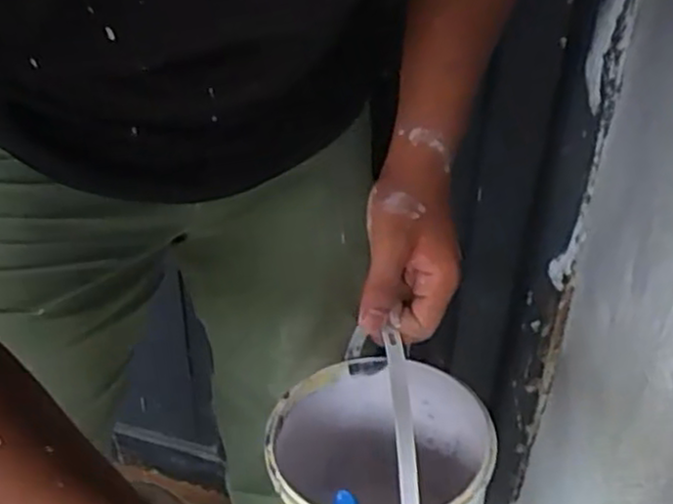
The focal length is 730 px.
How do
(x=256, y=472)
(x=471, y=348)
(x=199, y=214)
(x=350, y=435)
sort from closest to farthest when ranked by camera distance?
(x=199, y=214) < (x=350, y=435) < (x=256, y=472) < (x=471, y=348)

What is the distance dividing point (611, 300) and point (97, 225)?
413 millimetres

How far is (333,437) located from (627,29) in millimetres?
444

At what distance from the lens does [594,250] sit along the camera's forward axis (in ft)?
2.239

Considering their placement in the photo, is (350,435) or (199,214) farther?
(350,435)

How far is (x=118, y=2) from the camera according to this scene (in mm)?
276

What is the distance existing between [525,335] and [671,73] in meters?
0.347

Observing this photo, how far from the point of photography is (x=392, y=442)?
698 millimetres

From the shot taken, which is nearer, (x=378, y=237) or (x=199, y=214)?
(x=378, y=237)

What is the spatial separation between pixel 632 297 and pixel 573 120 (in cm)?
21.1

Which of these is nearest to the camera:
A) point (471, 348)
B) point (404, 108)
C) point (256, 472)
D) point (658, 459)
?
point (658, 459)

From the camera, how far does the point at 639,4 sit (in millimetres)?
608

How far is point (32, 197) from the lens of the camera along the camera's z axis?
53.0 cm

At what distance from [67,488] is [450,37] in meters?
0.344

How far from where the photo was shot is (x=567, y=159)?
2.288ft

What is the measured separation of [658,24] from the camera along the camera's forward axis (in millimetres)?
571

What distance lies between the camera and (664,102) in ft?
1.735

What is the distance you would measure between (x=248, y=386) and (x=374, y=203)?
341mm

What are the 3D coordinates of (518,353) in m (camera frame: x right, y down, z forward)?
(0.205, 0.116, 0.822)

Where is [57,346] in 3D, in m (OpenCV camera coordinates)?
(-0.217, 0.074, 0.555)

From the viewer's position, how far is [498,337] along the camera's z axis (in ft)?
2.816

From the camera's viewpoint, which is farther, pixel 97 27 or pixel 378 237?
pixel 378 237

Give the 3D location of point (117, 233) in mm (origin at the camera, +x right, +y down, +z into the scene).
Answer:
(-171, -13, 565)
